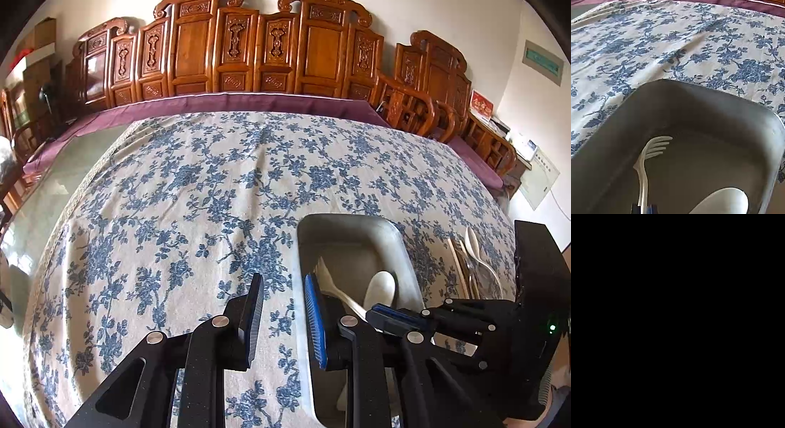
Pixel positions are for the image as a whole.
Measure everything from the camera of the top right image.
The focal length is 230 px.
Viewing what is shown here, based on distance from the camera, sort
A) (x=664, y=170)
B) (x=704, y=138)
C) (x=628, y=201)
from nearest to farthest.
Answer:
(x=628, y=201)
(x=664, y=170)
(x=704, y=138)

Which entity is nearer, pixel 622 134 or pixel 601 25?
pixel 622 134

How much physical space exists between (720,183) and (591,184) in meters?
0.10

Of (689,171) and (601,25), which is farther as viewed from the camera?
(601,25)

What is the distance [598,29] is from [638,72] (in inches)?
9.17

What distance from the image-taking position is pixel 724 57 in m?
0.33

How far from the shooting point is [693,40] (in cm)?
37.9

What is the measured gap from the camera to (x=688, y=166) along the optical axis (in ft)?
0.63

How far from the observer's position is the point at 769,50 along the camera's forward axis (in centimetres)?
35.2

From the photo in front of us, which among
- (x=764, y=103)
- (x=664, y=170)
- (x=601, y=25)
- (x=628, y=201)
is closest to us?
(x=628, y=201)

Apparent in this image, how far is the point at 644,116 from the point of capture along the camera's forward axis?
0.20 meters

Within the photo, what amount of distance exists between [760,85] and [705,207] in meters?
0.19

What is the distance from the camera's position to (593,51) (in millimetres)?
385

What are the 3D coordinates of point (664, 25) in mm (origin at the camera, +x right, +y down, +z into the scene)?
(-23, -163, 446)

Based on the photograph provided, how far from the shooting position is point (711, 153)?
7.90 inches

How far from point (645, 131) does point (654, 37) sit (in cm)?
24.6

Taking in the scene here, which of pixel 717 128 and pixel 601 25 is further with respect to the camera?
pixel 601 25

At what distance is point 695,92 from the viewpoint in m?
0.19

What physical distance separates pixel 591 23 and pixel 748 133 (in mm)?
477

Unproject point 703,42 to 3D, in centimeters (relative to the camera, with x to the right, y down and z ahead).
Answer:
(4.3, -10.5, 37.3)

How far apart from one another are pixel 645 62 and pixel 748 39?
184mm

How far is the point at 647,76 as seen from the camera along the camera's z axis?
30.4cm

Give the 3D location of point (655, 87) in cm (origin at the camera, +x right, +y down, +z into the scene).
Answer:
(-1.8, -1.7, 19.7)
